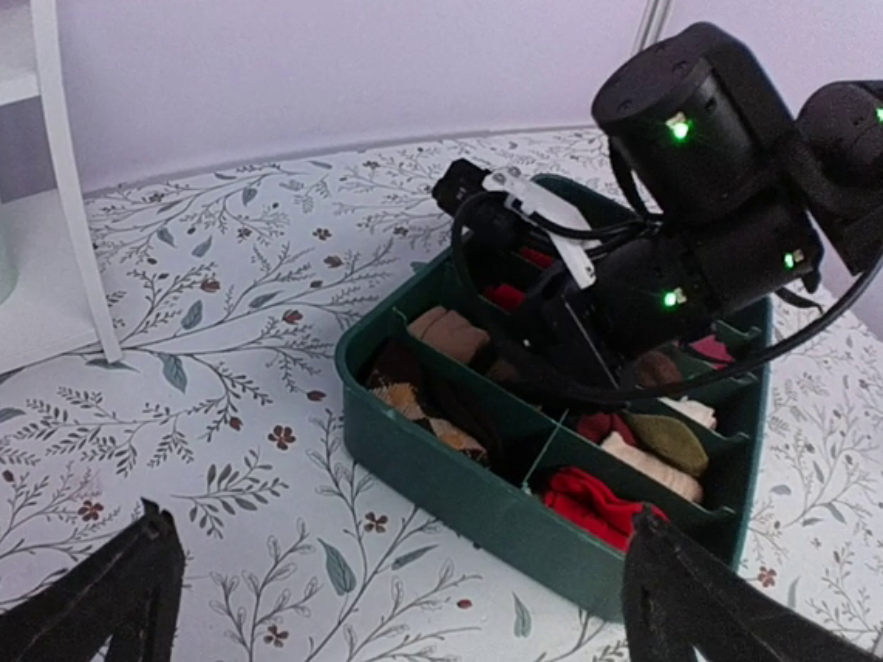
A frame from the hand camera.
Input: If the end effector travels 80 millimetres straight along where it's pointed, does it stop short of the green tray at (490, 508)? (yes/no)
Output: yes
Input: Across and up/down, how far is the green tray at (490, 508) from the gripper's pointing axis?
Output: right by 44 millimetres, down by 116 millimetres
